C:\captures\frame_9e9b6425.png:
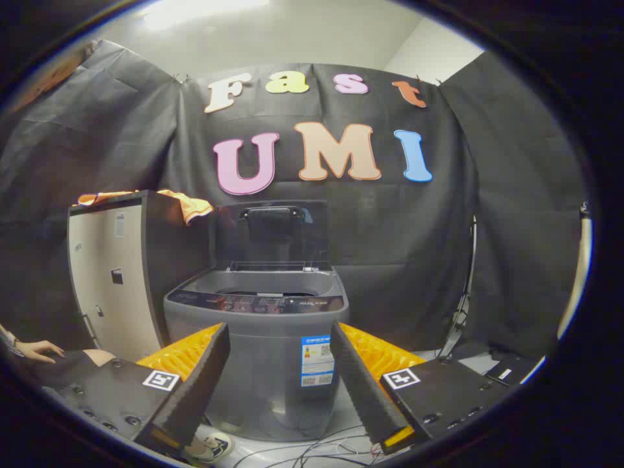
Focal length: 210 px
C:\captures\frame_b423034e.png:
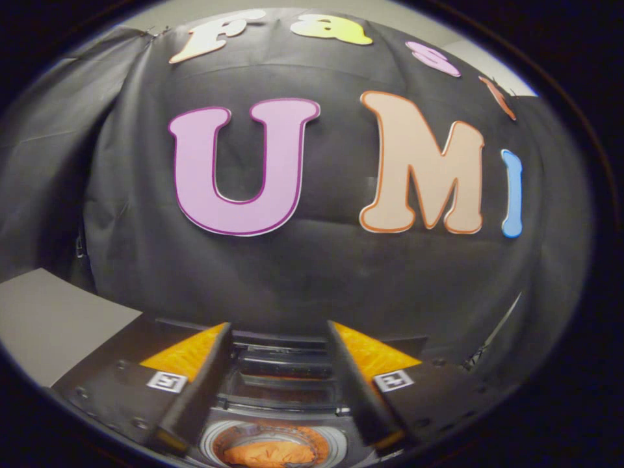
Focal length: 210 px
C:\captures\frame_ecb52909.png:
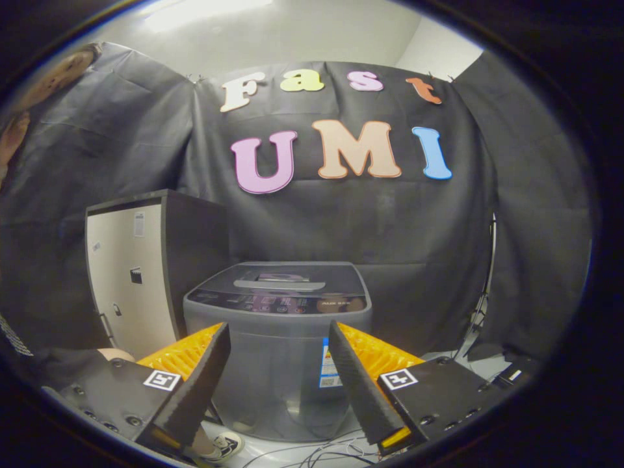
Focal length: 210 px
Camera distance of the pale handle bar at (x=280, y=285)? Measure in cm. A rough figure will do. ~47cm
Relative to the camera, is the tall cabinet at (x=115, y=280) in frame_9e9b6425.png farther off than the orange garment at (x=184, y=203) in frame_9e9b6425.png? no
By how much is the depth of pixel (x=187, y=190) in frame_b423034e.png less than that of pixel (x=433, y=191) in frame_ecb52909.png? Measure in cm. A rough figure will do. 40cm
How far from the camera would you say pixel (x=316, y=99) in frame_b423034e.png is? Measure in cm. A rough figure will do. ~30cm
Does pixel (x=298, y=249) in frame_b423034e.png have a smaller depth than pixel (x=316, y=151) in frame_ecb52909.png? yes
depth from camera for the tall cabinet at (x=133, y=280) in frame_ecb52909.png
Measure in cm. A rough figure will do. ~35cm
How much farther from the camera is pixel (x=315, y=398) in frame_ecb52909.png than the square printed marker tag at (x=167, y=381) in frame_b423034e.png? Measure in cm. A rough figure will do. 29cm
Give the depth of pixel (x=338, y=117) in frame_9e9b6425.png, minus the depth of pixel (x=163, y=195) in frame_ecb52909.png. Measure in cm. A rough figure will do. 46cm
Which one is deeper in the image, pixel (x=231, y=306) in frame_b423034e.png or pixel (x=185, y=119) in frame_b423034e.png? pixel (x=231, y=306) in frame_b423034e.png
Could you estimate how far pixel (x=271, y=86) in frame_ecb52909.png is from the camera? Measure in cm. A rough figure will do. ~81cm
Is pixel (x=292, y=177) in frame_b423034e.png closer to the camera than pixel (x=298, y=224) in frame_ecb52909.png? yes
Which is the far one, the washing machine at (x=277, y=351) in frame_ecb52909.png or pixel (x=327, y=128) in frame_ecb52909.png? pixel (x=327, y=128) in frame_ecb52909.png
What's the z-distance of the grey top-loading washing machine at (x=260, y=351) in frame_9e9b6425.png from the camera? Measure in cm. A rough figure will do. ~33cm
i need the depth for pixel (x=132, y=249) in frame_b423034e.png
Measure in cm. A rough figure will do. ~38cm
